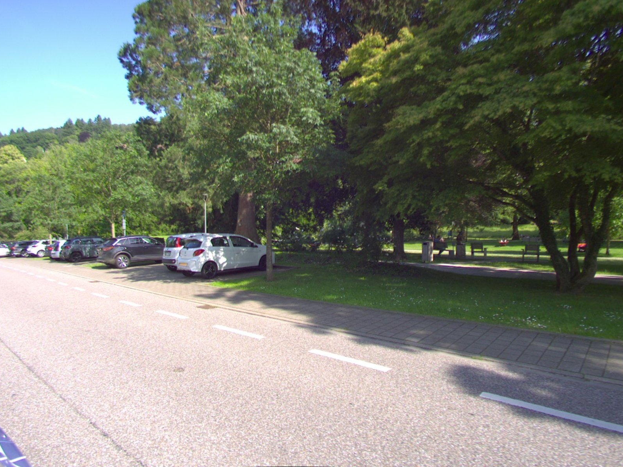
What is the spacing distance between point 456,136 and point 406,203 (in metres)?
1.98

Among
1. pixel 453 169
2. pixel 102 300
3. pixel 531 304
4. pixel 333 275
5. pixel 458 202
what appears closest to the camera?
pixel 531 304

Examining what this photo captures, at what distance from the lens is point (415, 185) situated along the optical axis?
8.66 metres

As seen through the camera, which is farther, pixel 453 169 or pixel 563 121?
pixel 453 169

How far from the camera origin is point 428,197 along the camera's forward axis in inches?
340

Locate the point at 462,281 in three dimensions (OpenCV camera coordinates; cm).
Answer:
(450, 139, 1184)

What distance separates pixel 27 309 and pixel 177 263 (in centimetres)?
532

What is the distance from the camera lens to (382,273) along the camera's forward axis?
13113 millimetres

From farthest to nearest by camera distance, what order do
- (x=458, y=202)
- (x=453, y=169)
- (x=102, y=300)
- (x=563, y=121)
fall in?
(x=102, y=300) → (x=453, y=169) → (x=458, y=202) → (x=563, y=121)

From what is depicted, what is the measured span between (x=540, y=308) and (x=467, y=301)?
4.12ft

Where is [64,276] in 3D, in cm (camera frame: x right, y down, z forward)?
(-1086, 184, 1663)

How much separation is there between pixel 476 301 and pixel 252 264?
27.7ft

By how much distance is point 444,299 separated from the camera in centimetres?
809

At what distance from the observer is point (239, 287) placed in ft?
35.2

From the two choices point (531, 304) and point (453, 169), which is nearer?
point (531, 304)

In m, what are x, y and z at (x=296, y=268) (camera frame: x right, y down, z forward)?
(-0.58, 1.29, 14.68)

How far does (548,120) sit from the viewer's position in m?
6.04

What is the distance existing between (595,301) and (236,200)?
1323 inches

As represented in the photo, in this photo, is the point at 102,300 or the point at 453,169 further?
the point at 102,300

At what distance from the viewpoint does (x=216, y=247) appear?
13341mm

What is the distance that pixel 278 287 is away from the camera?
10.3 m

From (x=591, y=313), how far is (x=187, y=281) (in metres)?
10.7

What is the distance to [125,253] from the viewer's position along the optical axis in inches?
734
